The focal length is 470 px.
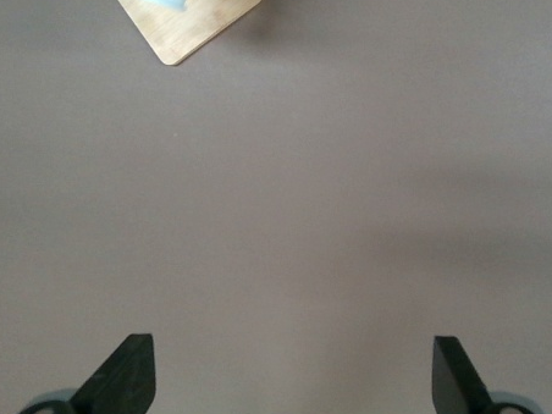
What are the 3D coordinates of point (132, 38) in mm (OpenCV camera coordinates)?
(-190, -224, 637)

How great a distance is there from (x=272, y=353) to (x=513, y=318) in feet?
1.138

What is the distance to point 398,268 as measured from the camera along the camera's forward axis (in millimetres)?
650

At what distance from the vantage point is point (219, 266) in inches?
27.06

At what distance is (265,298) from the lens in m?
0.688

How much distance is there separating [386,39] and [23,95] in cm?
49.8

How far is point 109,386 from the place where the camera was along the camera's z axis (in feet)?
0.418

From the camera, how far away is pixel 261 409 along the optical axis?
28.58 inches

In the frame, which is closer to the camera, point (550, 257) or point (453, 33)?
point (453, 33)

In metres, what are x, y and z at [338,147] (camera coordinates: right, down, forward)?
(0.085, -0.080, 0.628)

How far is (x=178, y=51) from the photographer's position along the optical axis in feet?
2.043

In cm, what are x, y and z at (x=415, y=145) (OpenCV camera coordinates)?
(18.6, -8.1, 61.2)

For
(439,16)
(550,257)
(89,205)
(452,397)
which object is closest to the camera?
(452,397)

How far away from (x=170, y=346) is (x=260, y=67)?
16.66 inches

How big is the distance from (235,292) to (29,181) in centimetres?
32.9

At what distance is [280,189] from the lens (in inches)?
25.64

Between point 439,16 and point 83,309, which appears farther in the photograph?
point 83,309

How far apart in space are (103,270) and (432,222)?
0.474m

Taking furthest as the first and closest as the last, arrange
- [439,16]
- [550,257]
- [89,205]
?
[89,205], [550,257], [439,16]

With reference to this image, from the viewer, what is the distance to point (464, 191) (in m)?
0.615

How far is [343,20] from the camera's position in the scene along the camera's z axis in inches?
23.31

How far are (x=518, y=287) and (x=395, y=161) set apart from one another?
9.75 inches
